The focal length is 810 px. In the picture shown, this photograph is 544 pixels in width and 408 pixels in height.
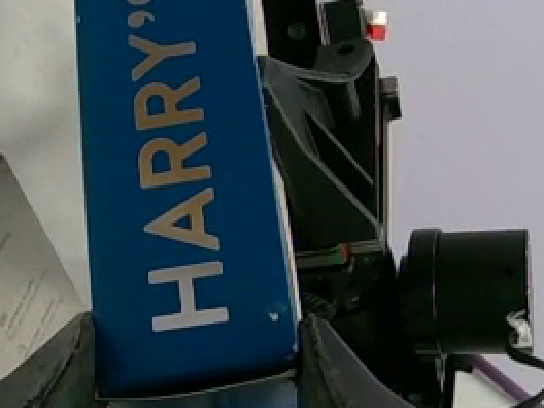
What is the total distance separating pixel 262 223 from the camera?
0.461 feet

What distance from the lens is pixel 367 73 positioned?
33.6 centimetres

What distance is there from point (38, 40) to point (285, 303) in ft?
1.052

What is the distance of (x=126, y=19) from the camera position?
0.156 m

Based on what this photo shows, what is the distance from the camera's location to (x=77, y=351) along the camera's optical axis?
4.67 inches

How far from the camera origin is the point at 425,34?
933 mm

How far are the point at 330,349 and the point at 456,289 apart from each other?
0.258 meters

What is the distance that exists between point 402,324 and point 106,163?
0.257m

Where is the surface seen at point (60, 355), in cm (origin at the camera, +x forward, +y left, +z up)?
(11.7, 3.1, -2.2)

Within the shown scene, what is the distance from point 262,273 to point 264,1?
0.267m

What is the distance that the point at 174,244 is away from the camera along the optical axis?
14.0 cm

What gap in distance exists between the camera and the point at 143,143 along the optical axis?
14.7 cm

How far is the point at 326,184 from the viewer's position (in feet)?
0.898

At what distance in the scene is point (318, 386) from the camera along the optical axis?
0.111 meters

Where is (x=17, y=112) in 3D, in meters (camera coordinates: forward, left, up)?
(0.399, 0.127, 0.045)

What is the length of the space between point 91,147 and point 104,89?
0.46 inches

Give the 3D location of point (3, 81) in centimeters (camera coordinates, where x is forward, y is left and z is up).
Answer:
(38.7, 13.0, 5.9)
